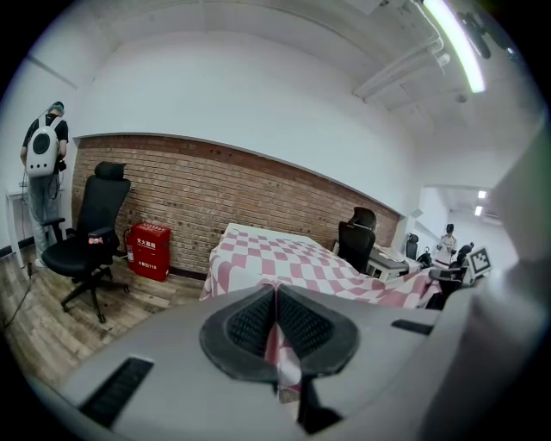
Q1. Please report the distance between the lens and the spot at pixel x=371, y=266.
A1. 0.986 m

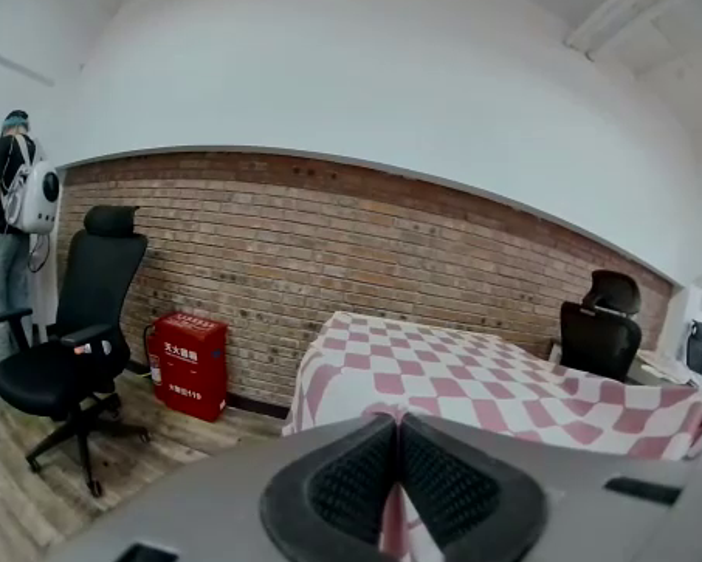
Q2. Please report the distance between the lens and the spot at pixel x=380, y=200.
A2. 1.071 m

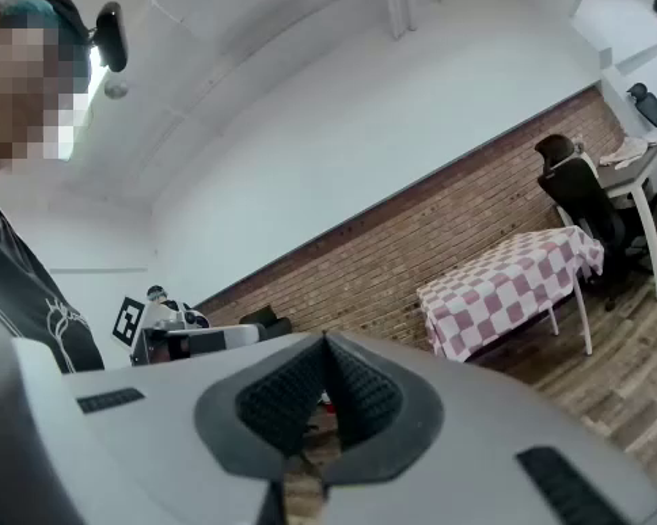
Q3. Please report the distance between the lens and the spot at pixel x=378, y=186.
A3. 1.399 m

